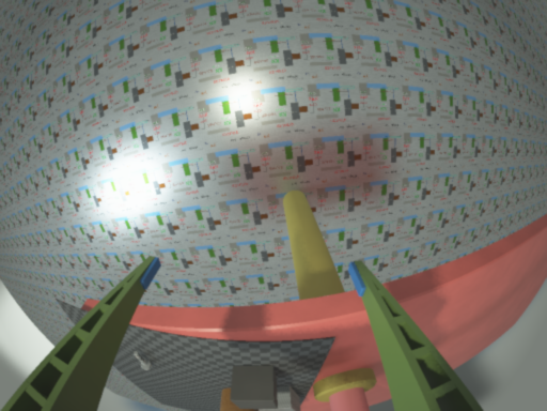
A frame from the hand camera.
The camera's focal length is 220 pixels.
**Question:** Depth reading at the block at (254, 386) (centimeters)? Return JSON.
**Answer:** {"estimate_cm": 15.8}

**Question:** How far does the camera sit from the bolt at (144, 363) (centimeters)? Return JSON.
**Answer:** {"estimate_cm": 17.9}

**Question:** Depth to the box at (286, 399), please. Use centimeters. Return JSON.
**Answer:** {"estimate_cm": 19.4}

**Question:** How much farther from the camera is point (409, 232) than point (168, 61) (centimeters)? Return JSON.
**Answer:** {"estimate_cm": 32.4}

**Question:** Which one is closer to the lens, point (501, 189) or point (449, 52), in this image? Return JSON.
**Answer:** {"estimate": "point (449, 52)"}

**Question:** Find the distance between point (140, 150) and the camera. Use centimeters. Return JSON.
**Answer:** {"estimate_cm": 70.6}

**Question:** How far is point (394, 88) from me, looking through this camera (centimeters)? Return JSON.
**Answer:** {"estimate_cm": 63.7}

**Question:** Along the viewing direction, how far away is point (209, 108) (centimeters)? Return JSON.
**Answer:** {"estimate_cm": 66.3}

